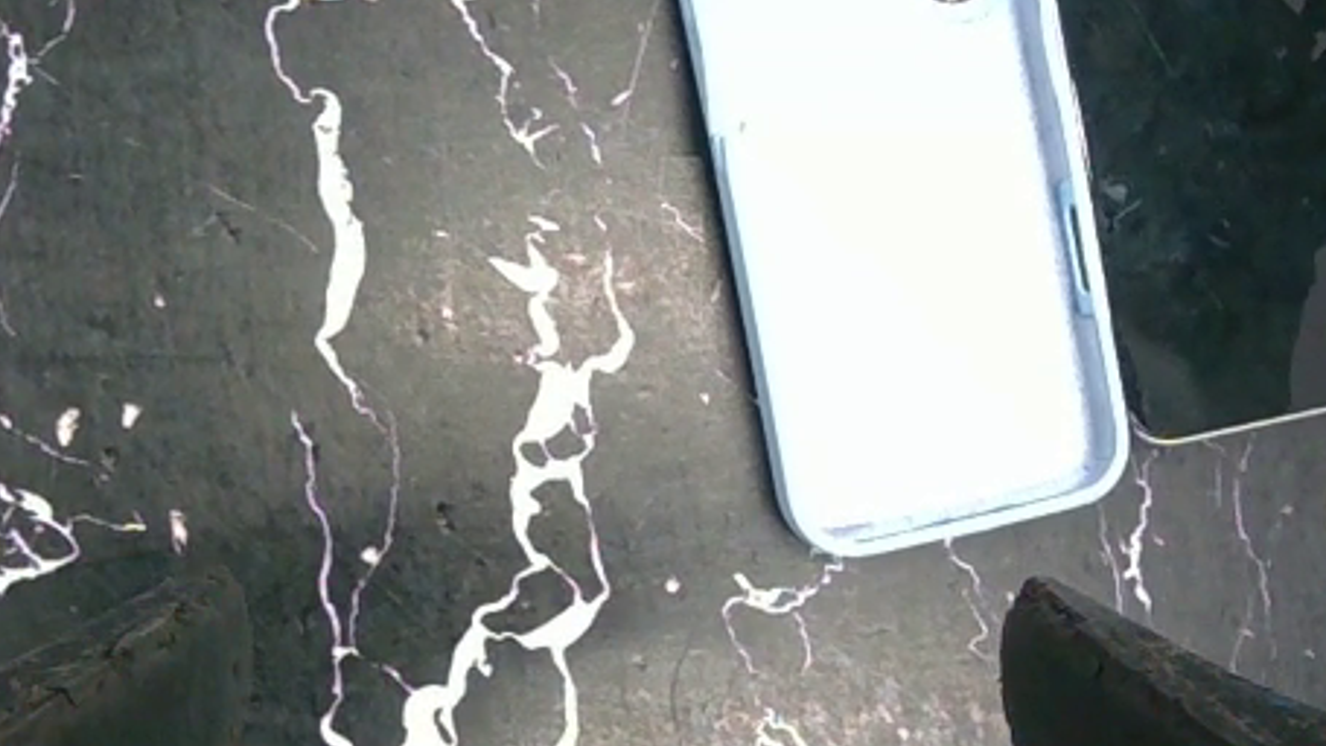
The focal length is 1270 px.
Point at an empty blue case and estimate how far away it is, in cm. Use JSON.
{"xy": [901, 179], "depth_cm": 26.4}
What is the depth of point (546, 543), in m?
0.256
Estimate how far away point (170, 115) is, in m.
0.243
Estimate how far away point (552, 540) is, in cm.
25.6
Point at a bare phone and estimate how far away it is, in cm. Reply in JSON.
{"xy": [1213, 91], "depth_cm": 27.5}
